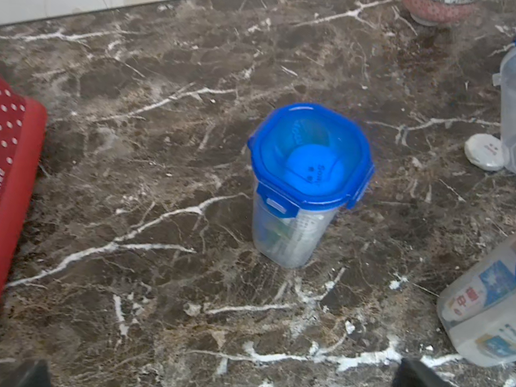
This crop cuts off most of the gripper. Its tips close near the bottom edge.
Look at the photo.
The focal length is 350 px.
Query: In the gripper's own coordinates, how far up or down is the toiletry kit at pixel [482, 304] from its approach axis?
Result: Down 4.4 inches.
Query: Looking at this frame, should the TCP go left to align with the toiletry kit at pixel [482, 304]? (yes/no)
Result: No.
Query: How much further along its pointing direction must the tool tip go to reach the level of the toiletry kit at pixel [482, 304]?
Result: 5.5 inches.
